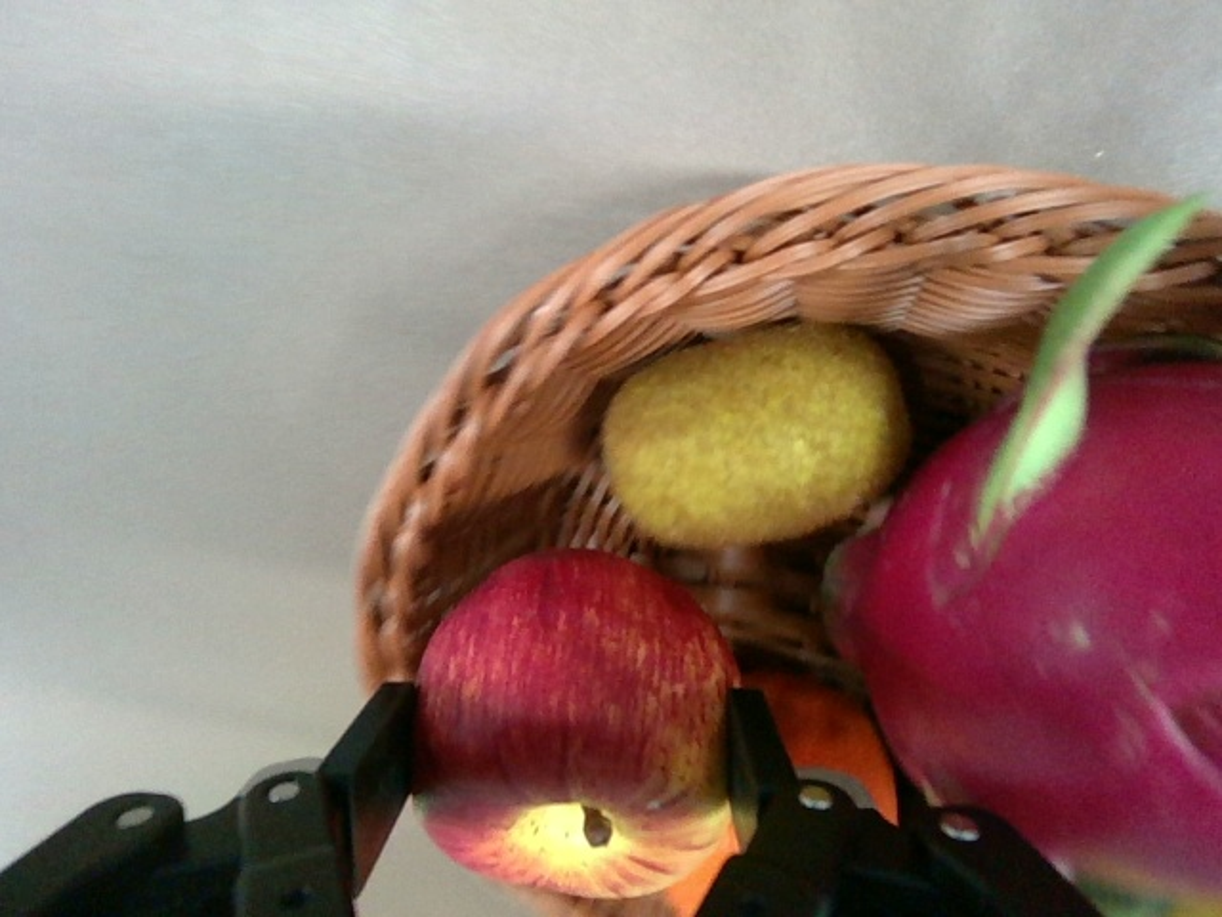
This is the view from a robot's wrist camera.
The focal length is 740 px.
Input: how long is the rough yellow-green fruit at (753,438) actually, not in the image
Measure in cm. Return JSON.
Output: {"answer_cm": 6.4}
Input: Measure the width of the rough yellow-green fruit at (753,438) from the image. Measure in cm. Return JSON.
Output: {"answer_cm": 4.5}
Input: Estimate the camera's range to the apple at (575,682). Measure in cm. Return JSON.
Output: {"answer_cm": 13.6}
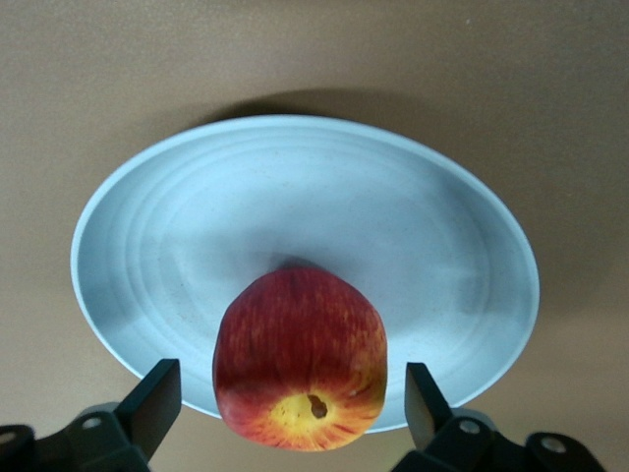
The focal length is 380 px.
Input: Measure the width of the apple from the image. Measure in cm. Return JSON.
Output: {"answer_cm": 6.4}
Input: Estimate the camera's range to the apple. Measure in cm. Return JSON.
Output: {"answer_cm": 12.7}
